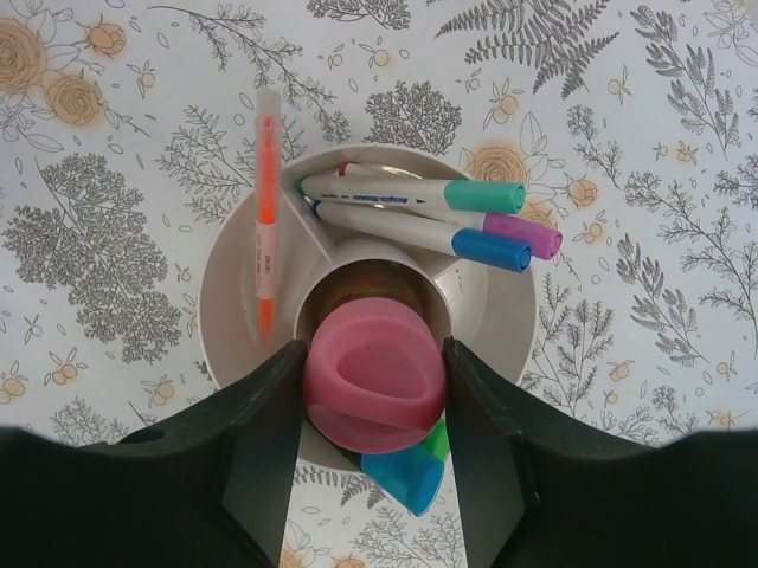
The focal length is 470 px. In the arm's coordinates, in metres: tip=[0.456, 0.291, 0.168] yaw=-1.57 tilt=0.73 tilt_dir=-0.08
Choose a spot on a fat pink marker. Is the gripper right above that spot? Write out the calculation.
Fat pink marker: pixel (373, 391)
Going straight down, the gripper lands at: (375, 348)
Error right in the picture ≈ -0.002 m
Error up in the picture ≈ -0.005 m
Picture right, in the arm's axes = (cos(yaw), sin(yaw)) = (cos(-1.57), sin(-1.57)) = (0.001, -1.000)
Picture up, in the arm's axes = (-sin(yaw), cos(yaw)) = (1.000, 0.001)
Move = error right × picture right + error up × picture up = -0.002 × (0.001, -1.000) + (-0.005) × (1.000, 0.001) = (-0.005, 0.002) m
New position = tip + move = (0.456, 0.291) + (-0.005, 0.002) = (0.451, 0.293) m
Length of the move = √((-0.005)² + 0.002²) = 0.005 m
Lined up (within 0.02 m)? 0.005 < 0.02, so yes
